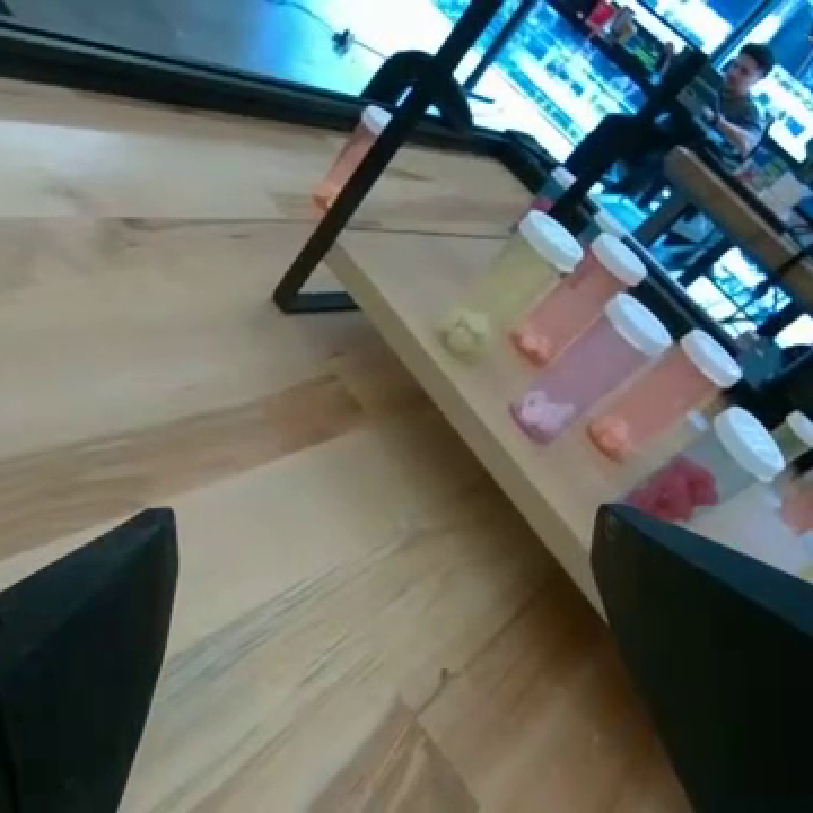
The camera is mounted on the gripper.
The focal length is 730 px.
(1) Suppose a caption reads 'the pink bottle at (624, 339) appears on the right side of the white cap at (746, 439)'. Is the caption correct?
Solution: no
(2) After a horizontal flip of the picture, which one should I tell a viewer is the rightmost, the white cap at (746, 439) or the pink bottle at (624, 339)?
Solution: the pink bottle
